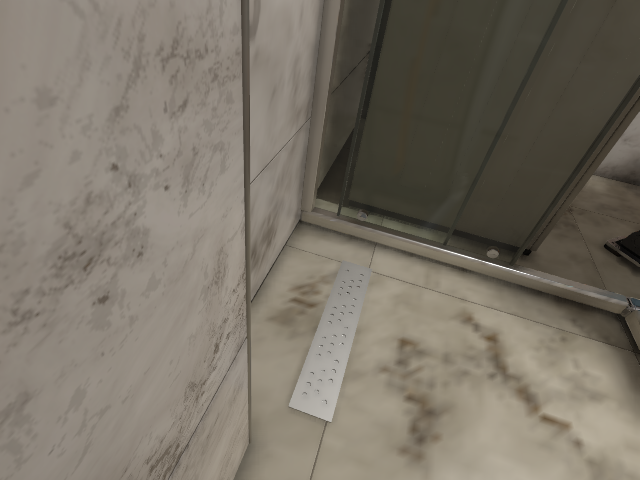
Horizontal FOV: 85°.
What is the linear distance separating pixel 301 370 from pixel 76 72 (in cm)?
61.7

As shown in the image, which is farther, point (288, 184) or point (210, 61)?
point (288, 184)

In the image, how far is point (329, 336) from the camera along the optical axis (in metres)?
0.70

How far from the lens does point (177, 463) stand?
264 millimetres

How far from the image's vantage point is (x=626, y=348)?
2.551ft

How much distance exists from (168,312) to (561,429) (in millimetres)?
736

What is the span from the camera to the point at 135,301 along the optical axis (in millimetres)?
151

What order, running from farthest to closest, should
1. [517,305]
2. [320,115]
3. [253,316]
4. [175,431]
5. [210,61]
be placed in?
[517,305] > [320,115] > [253,316] > [175,431] > [210,61]

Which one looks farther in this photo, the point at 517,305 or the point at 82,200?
the point at 517,305

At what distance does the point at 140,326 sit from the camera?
161 millimetres

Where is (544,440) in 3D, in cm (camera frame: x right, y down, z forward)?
(38.8, 34.7, 60.3)

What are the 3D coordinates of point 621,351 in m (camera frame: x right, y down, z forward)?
(0.666, 0.246, 0.770)

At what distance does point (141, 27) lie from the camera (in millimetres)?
112

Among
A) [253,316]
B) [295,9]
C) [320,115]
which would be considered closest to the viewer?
[295,9]

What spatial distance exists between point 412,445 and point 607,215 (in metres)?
1.14

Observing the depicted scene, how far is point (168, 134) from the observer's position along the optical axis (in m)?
0.14

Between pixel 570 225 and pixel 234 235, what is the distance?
1247 mm

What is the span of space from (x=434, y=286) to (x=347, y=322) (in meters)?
0.26

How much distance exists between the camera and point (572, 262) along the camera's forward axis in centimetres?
98.6

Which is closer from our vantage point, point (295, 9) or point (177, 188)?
point (177, 188)

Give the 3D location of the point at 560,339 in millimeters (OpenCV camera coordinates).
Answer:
(534, 221, 773)

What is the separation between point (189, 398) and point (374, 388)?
460 mm

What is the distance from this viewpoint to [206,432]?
1.009 feet
